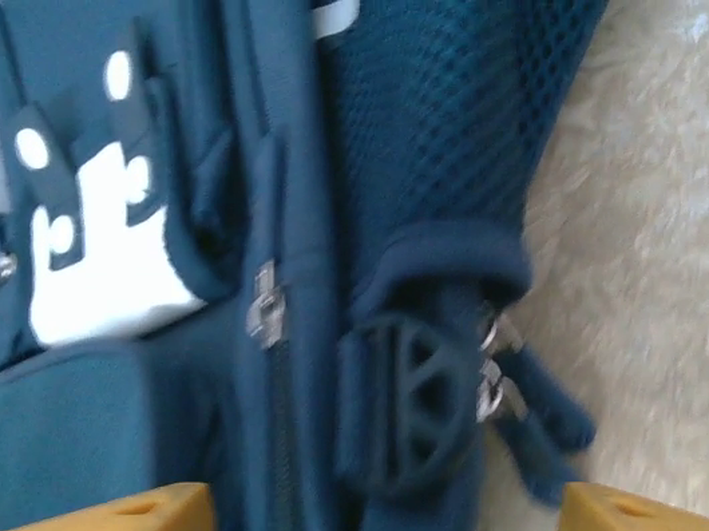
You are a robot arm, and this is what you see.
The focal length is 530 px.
In a selfie-style mirrored version of this photo, is the bag at (137, 371) on the right side?
=> yes
Of left or right, which half of the picture contains the part of the bag at (137, 371)?
=> left
Taking x to grow rightward, would the offset dx = x_object - x_centre for the zipper at (6, 264) be negative or positive?
=> negative
